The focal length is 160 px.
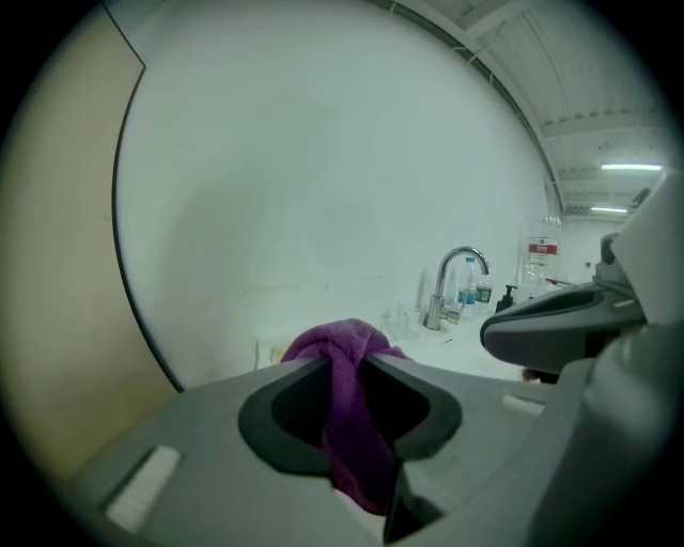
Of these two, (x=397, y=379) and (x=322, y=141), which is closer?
(x=397, y=379)

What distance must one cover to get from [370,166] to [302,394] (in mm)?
485

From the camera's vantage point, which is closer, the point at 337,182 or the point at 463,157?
the point at 337,182

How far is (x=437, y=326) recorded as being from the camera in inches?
18.17

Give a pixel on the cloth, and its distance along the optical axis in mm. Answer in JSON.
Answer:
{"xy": [345, 412], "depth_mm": 85}

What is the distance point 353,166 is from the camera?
0.37 m

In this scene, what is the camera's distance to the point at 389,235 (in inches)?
17.28

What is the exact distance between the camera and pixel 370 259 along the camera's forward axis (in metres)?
0.43

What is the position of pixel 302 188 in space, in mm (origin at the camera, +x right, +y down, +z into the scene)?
(-96, -200, 342)

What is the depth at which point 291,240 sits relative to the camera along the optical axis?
13.98 inches

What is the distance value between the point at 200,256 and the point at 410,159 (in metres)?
0.64

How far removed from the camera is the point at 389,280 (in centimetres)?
46.2

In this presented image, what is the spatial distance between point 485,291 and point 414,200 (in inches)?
19.05

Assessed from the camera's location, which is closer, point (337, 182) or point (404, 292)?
point (337, 182)

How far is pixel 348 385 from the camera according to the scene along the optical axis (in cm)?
9.3

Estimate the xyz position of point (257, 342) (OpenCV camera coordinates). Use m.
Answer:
(-0.218, 0.170, 0.356)

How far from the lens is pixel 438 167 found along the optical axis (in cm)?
46.6

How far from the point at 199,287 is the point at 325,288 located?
0.996ft
